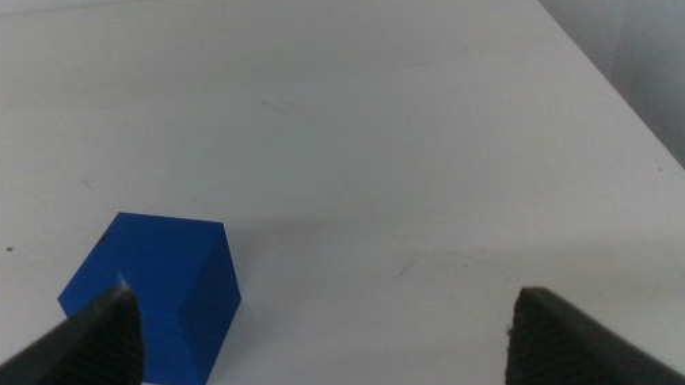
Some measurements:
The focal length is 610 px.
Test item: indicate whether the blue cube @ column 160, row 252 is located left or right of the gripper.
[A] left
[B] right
[A] left
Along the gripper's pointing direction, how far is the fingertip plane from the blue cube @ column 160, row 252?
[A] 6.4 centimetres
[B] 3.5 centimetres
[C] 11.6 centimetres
[C] 11.6 centimetres
